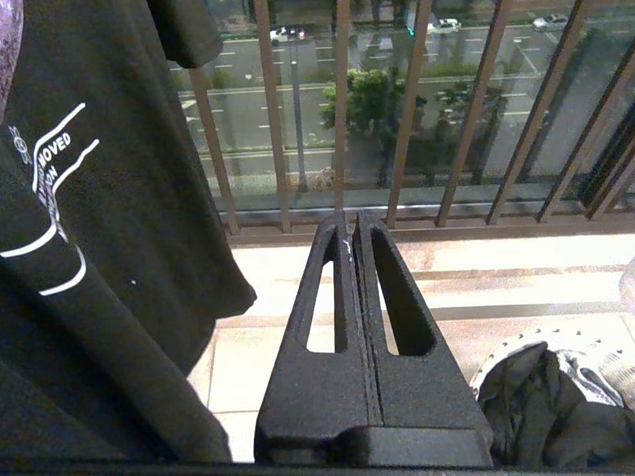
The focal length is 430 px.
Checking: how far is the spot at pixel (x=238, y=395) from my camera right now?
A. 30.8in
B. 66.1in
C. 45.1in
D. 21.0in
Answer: C
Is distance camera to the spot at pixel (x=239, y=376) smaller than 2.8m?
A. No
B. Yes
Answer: B
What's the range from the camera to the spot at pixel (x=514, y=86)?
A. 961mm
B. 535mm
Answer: A
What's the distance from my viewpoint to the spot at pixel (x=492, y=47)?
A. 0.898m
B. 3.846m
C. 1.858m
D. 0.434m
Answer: A
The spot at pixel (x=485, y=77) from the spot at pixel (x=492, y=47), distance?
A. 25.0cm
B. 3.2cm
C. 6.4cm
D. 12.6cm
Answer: C
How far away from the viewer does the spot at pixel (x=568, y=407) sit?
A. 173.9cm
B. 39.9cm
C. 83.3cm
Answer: C
